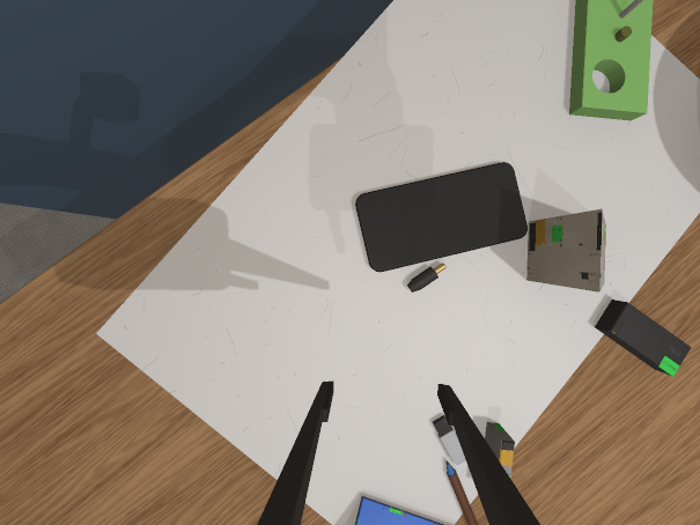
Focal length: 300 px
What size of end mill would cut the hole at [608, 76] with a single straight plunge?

3.0 cm

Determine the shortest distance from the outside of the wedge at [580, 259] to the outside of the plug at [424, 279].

7.5 cm

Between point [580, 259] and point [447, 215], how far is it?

9.9 cm

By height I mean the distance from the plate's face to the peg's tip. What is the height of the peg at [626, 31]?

0.7 cm

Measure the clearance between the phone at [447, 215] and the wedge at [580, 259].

0.4 cm

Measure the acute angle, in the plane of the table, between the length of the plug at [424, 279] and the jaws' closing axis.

35°

